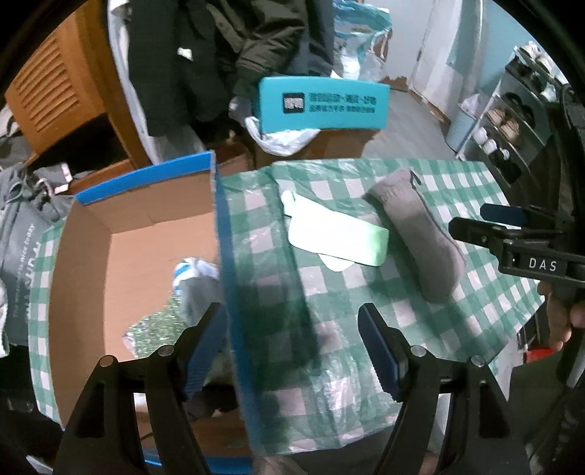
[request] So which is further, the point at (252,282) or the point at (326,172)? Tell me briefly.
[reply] The point at (326,172) is the farther one.
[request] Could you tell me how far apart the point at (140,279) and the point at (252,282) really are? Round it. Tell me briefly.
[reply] Roughly 7 inches.
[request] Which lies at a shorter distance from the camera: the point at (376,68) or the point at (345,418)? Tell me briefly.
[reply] Going with the point at (345,418).
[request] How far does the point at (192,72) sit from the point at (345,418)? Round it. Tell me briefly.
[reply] I get 27 inches.
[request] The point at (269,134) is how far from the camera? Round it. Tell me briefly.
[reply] 18 inches.
